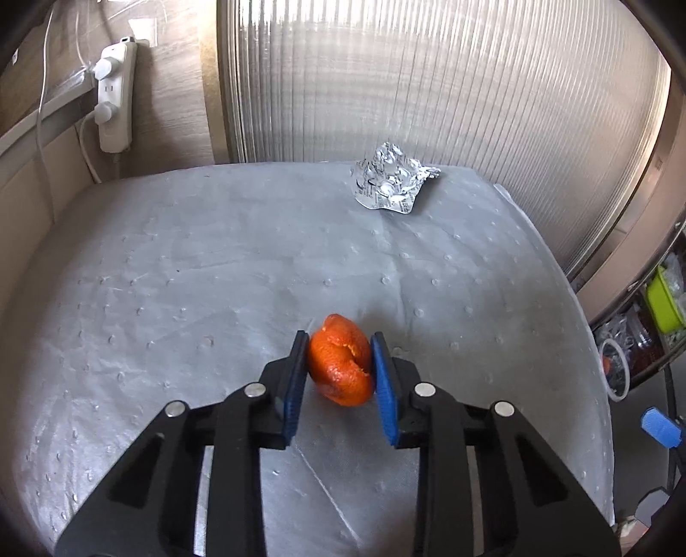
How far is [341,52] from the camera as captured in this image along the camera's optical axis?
208 mm

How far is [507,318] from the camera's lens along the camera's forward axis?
14.4cm

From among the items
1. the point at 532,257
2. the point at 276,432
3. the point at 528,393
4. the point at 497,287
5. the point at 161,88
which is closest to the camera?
the point at 276,432

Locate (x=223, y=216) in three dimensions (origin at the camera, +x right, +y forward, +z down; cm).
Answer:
(-8.7, 18.3, -4.8)

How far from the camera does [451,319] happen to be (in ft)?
0.47

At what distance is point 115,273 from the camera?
0.467ft

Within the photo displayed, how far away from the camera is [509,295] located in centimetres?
15.7

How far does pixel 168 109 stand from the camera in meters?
0.24

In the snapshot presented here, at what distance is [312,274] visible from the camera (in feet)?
0.51

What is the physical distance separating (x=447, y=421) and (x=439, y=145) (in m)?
0.34

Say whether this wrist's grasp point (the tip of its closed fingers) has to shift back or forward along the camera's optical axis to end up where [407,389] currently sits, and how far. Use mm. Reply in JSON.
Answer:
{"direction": "back", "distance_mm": 50}

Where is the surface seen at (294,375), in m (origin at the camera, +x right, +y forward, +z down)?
(-0.015, 0.086, 0.033)

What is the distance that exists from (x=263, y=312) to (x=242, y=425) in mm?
80

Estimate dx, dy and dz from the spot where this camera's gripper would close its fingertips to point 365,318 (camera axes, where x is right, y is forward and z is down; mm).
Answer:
(15, 8, -14)

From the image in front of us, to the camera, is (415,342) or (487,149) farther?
(487,149)

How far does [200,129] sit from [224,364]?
31.1 cm

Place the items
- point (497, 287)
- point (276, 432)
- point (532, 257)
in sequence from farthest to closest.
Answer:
point (532, 257), point (497, 287), point (276, 432)

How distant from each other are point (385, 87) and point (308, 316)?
0.27 m

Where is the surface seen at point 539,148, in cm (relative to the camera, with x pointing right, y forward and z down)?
(29.9, 27.1, -19.6)

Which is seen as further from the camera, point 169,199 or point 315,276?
point 169,199

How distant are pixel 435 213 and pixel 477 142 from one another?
0.615 ft

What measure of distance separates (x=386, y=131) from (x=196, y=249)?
25.9 cm

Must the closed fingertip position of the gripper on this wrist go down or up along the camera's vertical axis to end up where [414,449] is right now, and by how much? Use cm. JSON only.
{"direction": "down", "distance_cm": 4.1}

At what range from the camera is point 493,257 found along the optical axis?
17.9 centimetres

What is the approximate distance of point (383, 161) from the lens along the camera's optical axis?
235mm

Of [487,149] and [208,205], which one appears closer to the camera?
[208,205]

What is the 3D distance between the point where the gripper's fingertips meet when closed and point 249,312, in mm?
50
